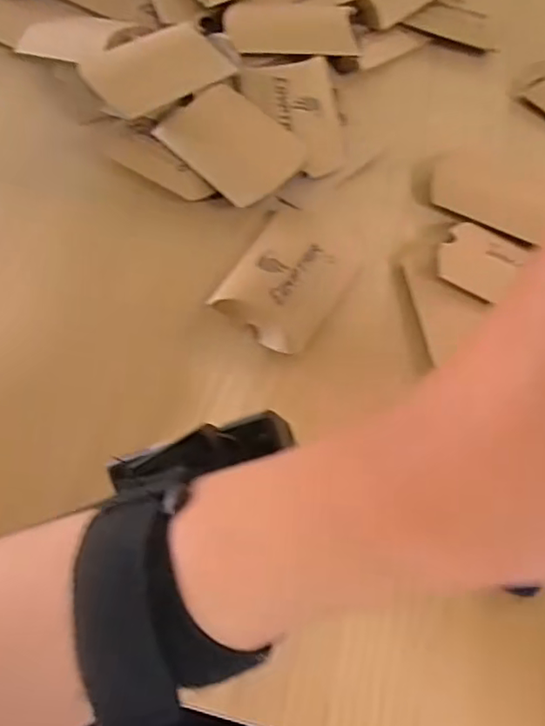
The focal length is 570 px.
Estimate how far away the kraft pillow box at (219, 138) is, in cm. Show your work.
Edge pixels: (180, 107), (276, 190)
True size ≈ 7.7 cm
Size in pixels = sqrt((276 - 180)^2 + (190 - 107)^2) = 127 px
Distance from the camera = focal length * true size / size in pixels = 570 * 7.7 / 127 = 34.6 cm
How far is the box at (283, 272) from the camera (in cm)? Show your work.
Edge pixels: (349, 235), (264, 347)
True size ≈ 7.7 cm
Size in pixels = sqrt((349 - 264)^2 + (347 - 235)^2) = 141 px
Distance from the camera = focal length * true size / size in pixels = 570 * 7.7 / 141 = 31.1 cm
